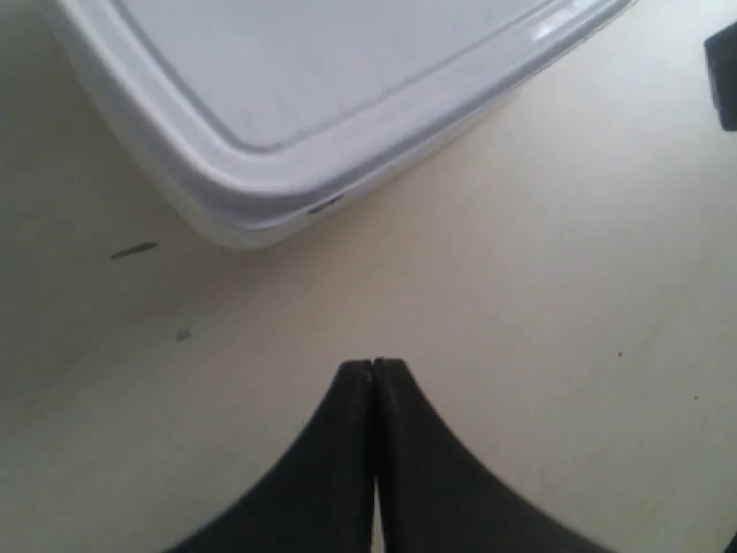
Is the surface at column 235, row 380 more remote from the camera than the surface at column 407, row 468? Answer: yes
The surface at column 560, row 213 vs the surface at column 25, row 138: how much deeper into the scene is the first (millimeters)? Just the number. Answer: 51
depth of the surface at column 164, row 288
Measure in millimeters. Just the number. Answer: 187
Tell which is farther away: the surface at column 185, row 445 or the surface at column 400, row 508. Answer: surface at column 185, row 445
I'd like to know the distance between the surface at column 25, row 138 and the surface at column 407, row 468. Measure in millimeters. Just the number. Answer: 175
